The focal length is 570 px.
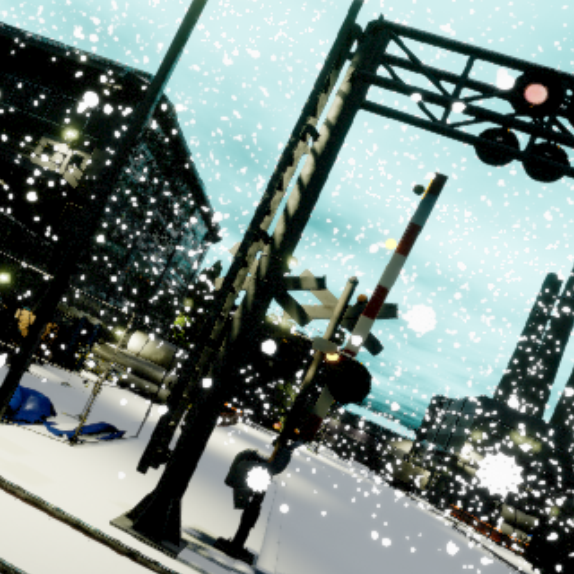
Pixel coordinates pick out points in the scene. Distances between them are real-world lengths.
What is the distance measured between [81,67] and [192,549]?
25.1 metres

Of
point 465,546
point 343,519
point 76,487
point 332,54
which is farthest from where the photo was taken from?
point 465,546

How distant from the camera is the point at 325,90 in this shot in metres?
10.1

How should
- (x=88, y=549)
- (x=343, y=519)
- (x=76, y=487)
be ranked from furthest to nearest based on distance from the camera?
(x=343, y=519) > (x=76, y=487) > (x=88, y=549)

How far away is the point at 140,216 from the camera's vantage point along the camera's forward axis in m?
34.4

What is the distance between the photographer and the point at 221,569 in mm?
8329

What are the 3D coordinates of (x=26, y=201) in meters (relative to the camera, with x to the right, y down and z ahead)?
(-13.08, -4.28, 27.16)

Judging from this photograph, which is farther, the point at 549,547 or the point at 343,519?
the point at 549,547

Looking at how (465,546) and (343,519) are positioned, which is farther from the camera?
(465,546)

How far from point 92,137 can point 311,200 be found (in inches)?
870

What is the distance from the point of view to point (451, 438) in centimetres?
8204

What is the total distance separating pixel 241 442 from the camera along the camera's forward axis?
3214 cm

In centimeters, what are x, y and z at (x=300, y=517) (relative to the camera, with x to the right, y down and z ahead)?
(33, 731, 1818)

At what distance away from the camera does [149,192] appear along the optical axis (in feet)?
114

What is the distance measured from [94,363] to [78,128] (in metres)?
17.5

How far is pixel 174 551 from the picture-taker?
26.0 feet

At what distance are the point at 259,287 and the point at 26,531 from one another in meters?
4.67

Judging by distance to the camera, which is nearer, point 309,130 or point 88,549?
point 88,549

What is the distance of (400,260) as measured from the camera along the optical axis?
10570 millimetres

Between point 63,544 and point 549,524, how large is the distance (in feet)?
98.4

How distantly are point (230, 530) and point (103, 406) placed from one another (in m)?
11.4

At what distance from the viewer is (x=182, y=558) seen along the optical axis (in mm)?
7912

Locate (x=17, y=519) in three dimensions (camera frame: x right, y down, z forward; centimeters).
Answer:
(-322, 277, 633)
